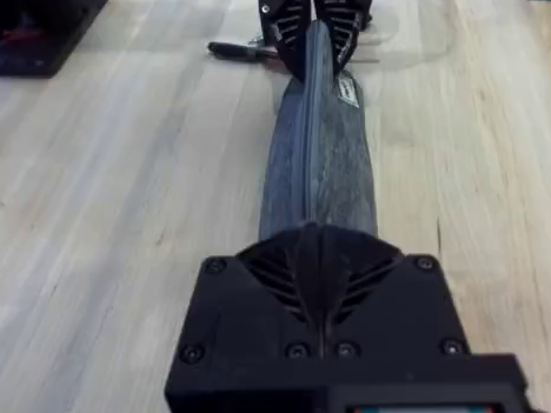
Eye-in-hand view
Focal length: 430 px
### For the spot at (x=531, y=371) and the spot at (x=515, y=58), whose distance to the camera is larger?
the spot at (x=515, y=58)

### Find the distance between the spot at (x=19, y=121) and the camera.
around 42.6 centimetres

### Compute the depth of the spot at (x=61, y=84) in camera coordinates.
around 45.5 centimetres

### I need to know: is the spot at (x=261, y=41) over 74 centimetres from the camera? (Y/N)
N

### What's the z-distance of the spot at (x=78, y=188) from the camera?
around 37.2 centimetres

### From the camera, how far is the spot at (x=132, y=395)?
around 27.2 centimetres

